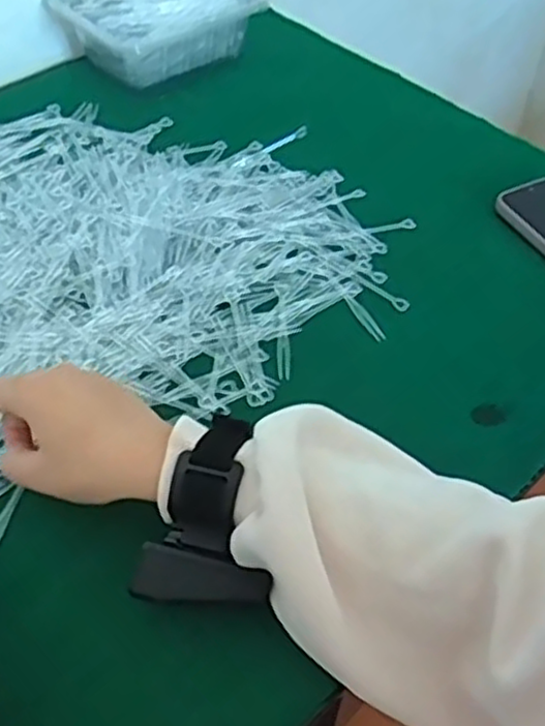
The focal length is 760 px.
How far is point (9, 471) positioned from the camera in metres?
0.427

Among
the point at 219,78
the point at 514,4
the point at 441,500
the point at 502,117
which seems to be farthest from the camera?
the point at 502,117

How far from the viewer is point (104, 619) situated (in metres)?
0.446

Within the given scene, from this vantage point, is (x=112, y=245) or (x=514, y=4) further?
(x=514, y=4)

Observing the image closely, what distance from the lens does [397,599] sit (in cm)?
36.5

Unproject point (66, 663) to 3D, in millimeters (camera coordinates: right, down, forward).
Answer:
(-120, 175, 434)

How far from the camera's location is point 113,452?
0.410m

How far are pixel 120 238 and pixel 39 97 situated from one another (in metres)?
0.237

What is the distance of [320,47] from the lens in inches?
32.05

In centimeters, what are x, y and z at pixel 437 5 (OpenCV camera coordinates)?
(28.2, -59.7, 133.2)

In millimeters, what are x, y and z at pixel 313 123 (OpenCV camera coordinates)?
(41, -223, 743)

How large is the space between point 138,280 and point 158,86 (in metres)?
0.286

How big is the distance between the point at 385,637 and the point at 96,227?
0.392 m

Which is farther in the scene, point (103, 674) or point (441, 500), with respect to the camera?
point (103, 674)

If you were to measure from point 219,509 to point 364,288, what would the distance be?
0.848 ft

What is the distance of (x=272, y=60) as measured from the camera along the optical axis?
79.6 cm

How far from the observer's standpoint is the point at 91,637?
0.441 m

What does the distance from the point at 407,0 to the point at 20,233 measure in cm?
96.7

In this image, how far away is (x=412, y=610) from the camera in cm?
36.2

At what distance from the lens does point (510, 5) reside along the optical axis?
4.504 feet

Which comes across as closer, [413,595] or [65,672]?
[413,595]

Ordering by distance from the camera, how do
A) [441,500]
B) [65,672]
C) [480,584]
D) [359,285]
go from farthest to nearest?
[359,285], [65,672], [441,500], [480,584]

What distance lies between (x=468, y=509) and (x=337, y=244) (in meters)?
0.293
